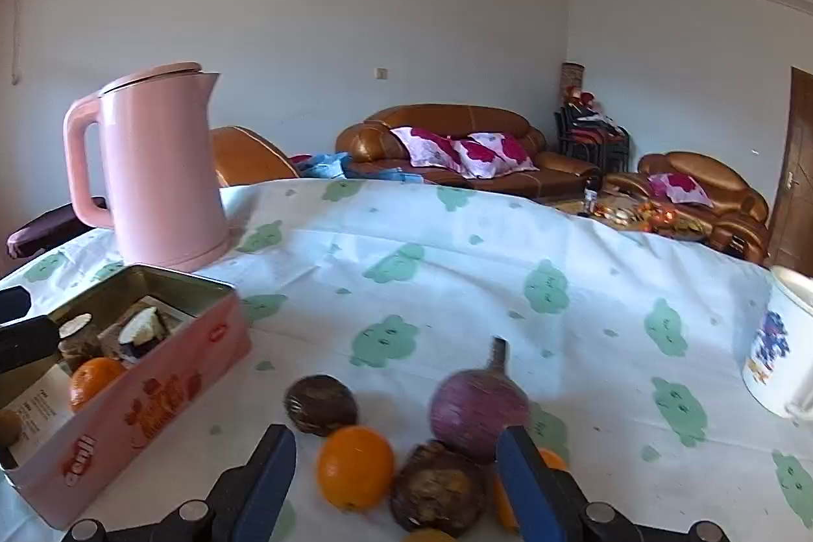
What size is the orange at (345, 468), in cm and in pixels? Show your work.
True size ≈ 3.4 cm
Opposite edges: (316, 468), (393, 468)
Size in pixels = 393 − 316 = 77 px
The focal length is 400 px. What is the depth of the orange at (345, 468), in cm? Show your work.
Depth = focal length × true size ÷ size in pixels = 400 × 3.4 ÷ 77 = 17.7 cm
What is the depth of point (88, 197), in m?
0.354
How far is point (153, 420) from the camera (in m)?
0.199
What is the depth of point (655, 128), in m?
3.025
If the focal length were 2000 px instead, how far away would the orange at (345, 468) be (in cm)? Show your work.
Depth = focal length × true size ÷ size in pixels = 2000 × 3.4 ÷ 77 = 88.3 cm
